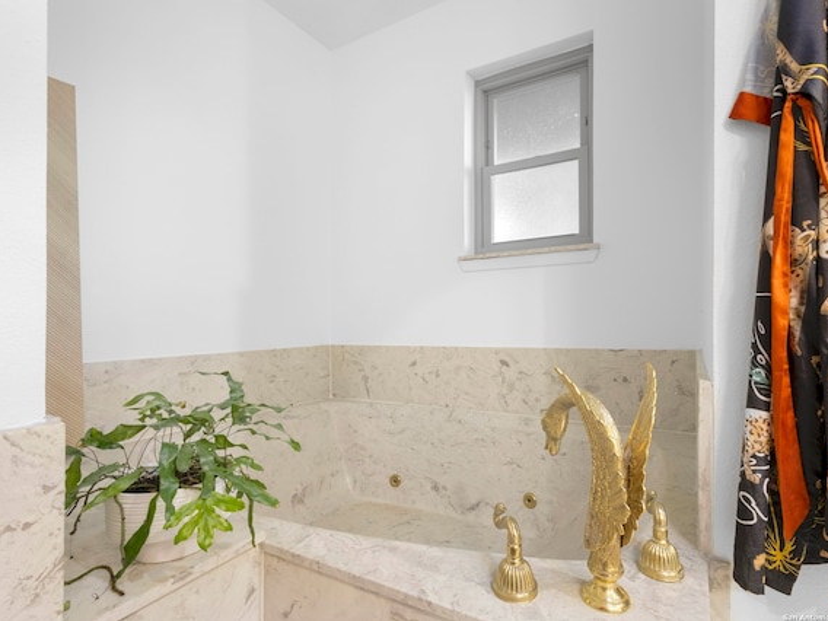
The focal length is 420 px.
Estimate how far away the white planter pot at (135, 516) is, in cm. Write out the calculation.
Edges: (107, 537), (196, 537)
Actual size ≈ 15.7 cm
Size in the image = 196 − 107 = 89 px
Depth = focal length × actual size ÷ size in the image = 420 × 15.7 ÷ 89 = 74.1 cm
